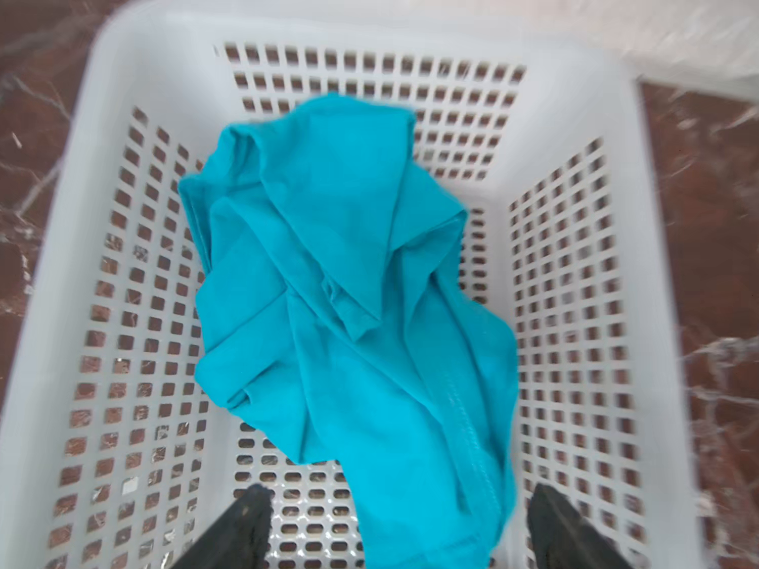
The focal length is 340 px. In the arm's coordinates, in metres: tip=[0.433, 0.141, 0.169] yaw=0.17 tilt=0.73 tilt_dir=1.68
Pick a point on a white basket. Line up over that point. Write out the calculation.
White basket: pixel (124, 462)
Going straight down, the gripper lands at: (383, 449)
Offset right in the picture ≈ -0.128 m
Offset up in the picture ≈ 0.000 m
Picture right, in the arm's axes = (cos(yaw), sin(yaw)) = (cos(0.17), sin(0.17)) = (0.986, 0.169)
Picture up, in the arm's axes = (-sin(yaw), cos(yaw)) = (-0.169, 0.986)
Move = offset right * picture right + offset up * picture up = -0.128 * (0.986, 0.169) + 0.000 * (-0.169, 0.986) = (-0.126, -0.022) m
Goal = tip + move = (0.433, 0.141) + (-0.126, -0.022) = (0.307, 0.119) m
Length of the move = sqrt((-0.126)^2 + (-0.022)^2) = 0.128 m
Lined up before moving (within 0.02 m)? 0.128 >= 0.02, so no
